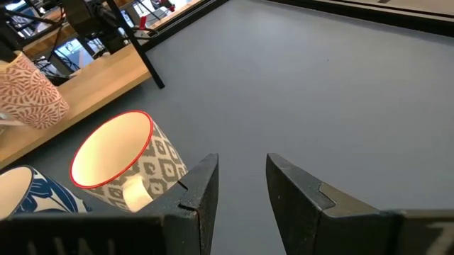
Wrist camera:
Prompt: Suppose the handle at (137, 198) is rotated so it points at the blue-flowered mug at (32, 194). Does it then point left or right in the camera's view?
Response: left

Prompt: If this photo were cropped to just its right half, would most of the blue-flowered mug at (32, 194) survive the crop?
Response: no

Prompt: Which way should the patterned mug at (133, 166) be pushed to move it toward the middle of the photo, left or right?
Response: right

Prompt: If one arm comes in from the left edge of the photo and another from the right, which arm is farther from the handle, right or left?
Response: right

